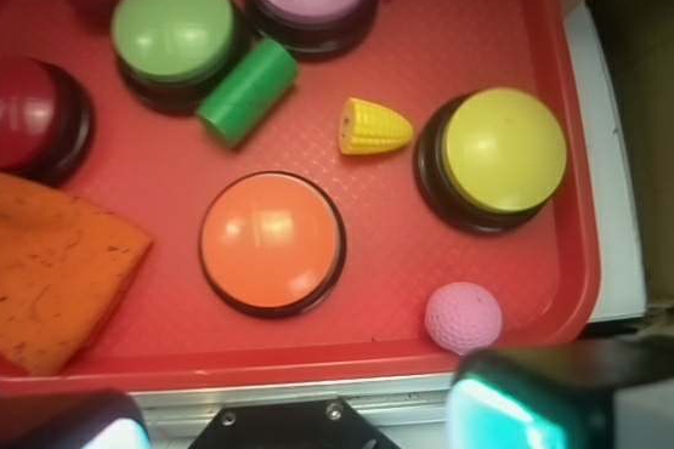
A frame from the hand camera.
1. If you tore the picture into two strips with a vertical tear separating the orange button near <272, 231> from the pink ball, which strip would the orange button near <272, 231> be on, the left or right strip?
left
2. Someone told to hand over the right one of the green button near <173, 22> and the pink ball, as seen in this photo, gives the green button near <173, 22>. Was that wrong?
yes
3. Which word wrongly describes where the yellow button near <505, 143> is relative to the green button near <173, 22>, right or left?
left
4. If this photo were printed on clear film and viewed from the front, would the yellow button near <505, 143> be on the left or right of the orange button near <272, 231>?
right
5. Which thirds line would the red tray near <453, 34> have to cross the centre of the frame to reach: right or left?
left
